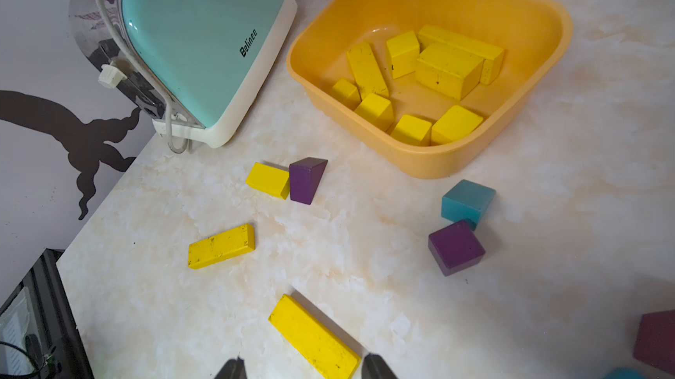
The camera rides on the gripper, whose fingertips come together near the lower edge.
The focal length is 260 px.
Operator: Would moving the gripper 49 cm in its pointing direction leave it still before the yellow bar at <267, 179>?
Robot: no
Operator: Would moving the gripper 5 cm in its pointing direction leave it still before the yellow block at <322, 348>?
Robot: yes
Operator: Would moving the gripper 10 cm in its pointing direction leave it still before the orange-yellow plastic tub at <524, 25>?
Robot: yes
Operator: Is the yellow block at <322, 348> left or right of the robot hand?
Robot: From what I can see, right.
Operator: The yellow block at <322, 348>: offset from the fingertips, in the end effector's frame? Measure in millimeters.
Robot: The TCP reaches the yellow block at <322, 348> after a tool-frame translation of 15 mm right, 108 mm down and 99 mm forward.
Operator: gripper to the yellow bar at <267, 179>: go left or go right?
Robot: Left!
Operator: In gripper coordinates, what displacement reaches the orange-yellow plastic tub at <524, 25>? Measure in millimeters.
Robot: In the end effector's own frame, reaching the orange-yellow plastic tub at <524, 25> takes a move of 192 mm right, 130 mm up and 216 mm forward.
